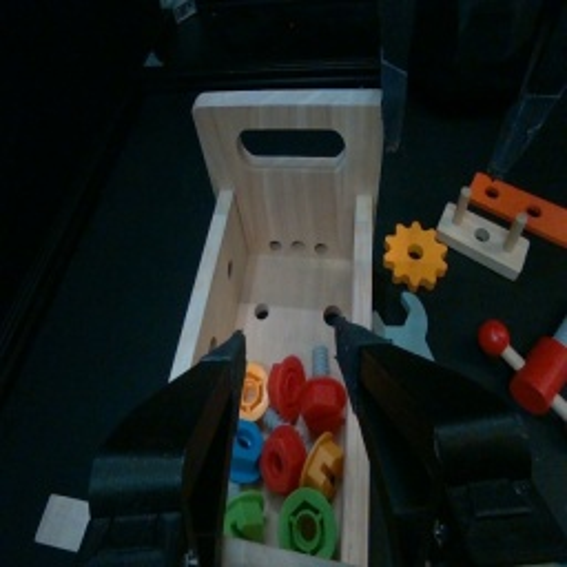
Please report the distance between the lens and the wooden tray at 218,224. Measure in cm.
25.7 cm
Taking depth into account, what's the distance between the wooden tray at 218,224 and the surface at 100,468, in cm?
19.8 cm
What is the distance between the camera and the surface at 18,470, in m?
0.272 m
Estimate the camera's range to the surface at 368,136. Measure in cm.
22.8 cm
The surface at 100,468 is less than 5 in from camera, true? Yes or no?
yes
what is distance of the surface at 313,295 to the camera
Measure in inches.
11.5 in
